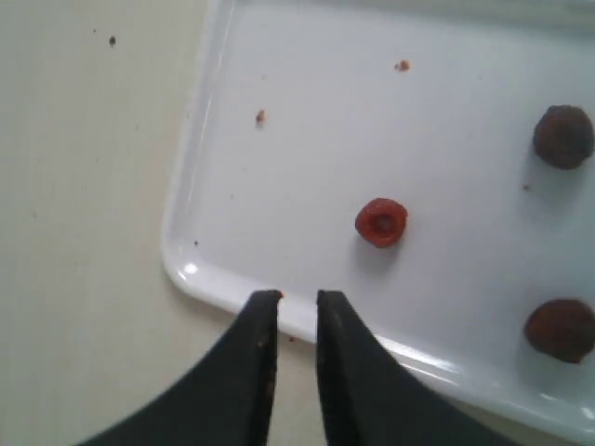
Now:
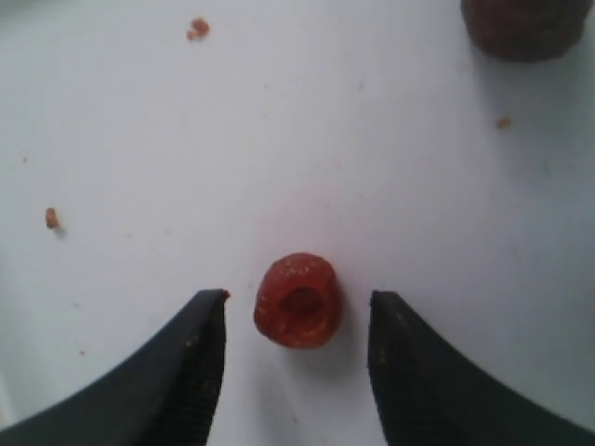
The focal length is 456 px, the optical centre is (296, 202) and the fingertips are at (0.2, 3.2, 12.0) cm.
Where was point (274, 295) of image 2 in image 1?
[371, 212]
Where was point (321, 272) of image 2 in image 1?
[401, 212]
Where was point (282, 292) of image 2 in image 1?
[376, 212]
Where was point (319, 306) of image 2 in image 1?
[391, 229]
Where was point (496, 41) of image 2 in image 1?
[543, 148]
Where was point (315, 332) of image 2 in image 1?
[383, 240]
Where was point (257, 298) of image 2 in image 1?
[360, 209]
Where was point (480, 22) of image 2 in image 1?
[540, 136]
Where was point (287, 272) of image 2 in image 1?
[384, 204]
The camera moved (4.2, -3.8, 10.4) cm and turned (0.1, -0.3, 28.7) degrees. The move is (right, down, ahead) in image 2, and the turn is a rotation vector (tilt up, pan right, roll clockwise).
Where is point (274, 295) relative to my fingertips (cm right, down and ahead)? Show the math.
Same point in image 1: (371, 212)
Lens distortion: small
Without the rotation = (371, 212) rotated by (-0.1, 0.3, -28.7) degrees = (369, 175)
Parallax in y = 175 - 295 = -120 px
Pixels from centre = 175 - 202 = -27 px
Depth = (focal length * move down - pixels from centre * move ahead) / parallax = (456 * (-3.8) - (-27) * 10.4) / (-120) = (-1732.8 - (-280.8)) / (-120) = -1452 / (-120) = 12.1 cm
Right of the camera = (x - centre x) * depth / focal length = (274 - 296) * 12.1 / 456 = -0.6 cm
Down from the camera = (y - centre y) * depth / focal length = (295 - 202) * 12.1 / 456 = 2.5 cm
From the fingertips = (right, down, depth) - fingertips = (-0.6, 2.5, 12.1) - (0.2, 3.2, 12.0) = (-0.8, -0.7, 0.1) cm
Is that point where the fingertips would close? yes
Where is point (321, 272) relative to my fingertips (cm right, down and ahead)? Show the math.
Same point in image 1: (401, 212)
Lens distortion: small
Without the rotation = (401, 212) rotated by (-0.1, 0.3, -28.7) degrees = (395, 160)
Parallax in y = 160 - 272 = -112 px
Pixels from centre = 160 - 202 = -42 px
Depth = (focal length * move down - pixels from centre * move ahead) / parallax = (456 * (-3.8) - (-42) * 10.4) / (-112) = (-1732.8 - (-436.8)) / (-112) = -1296 / (-112) = 11.6 cm
Right of the camera = (x - centre x) * depth / focal length = (321 - 296) * 11.6 / 456 = 0.6 cm
Down from the camera = (y - centre y) * depth / focal length = (272 - 202) * 11.6 / 456 = 1.8 cm
From the fingertips = (right, down, depth) - fingertips = (0.6, 1.8, 11.6) - (0.2, 3.2, 12.0) = (0.4, -1.4, -0.4) cm
Is that point where the fingertips would close? maybe
